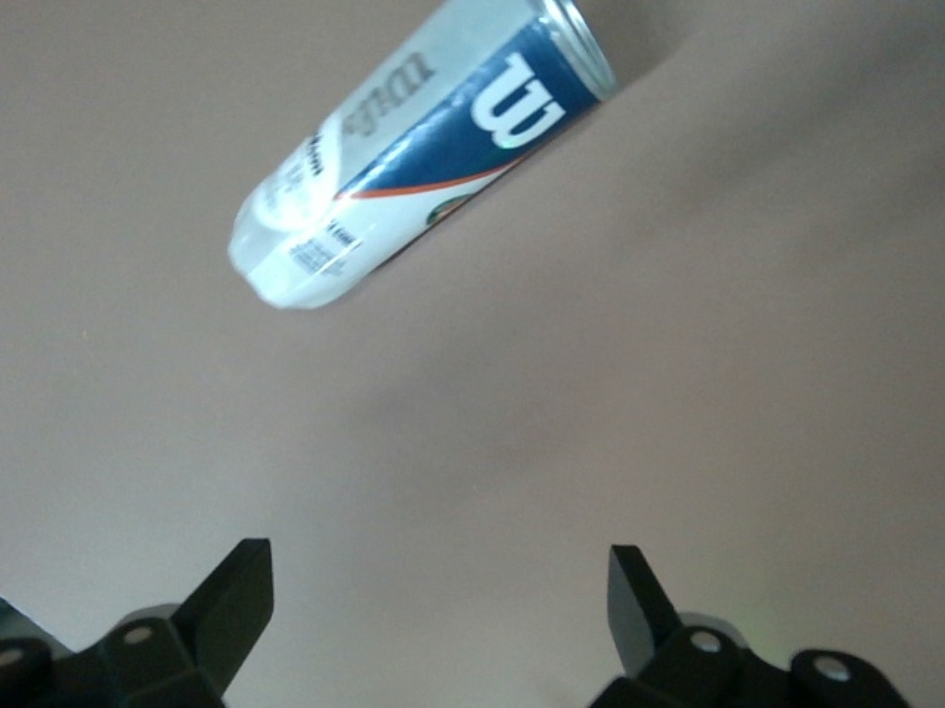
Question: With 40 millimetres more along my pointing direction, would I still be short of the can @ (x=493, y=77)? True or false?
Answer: True.

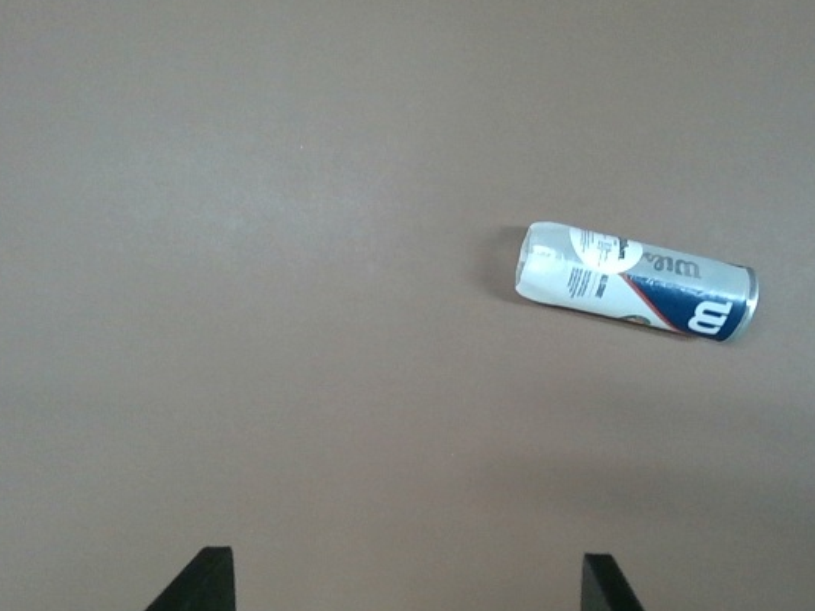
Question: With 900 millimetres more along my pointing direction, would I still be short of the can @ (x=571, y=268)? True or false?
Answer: False.

